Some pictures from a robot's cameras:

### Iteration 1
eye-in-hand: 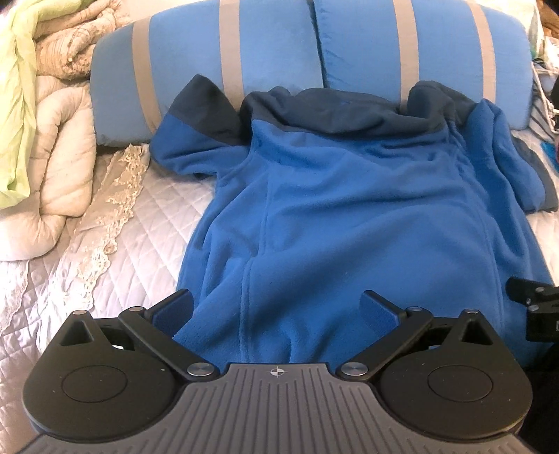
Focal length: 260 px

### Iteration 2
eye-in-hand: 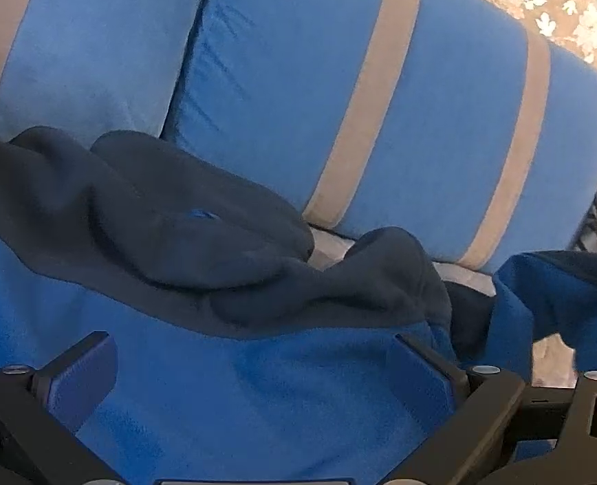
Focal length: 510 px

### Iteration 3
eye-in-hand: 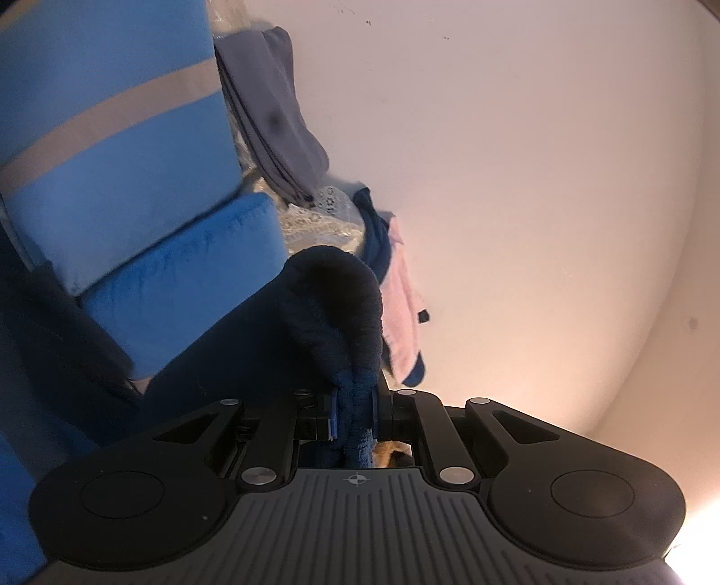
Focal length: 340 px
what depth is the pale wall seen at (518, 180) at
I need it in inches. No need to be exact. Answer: 29 inches
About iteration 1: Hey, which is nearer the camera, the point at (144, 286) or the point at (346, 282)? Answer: the point at (346, 282)
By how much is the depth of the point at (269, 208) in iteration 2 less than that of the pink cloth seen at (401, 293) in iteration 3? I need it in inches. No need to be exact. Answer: 9 inches
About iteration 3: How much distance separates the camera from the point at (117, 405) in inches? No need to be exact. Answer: 14 inches
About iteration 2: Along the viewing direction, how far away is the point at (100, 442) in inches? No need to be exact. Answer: 9 inches
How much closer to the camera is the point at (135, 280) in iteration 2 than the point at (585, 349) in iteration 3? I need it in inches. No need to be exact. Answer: 34 inches
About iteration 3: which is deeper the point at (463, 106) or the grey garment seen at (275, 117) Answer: the point at (463, 106)
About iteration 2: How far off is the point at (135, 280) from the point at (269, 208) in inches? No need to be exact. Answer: 5 inches
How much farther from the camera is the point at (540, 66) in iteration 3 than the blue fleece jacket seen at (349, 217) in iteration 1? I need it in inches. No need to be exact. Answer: 10 inches
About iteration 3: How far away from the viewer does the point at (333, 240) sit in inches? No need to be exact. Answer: 22 inches
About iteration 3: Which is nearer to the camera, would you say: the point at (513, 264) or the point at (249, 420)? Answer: the point at (249, 420)
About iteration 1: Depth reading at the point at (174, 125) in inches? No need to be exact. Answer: 16 inches
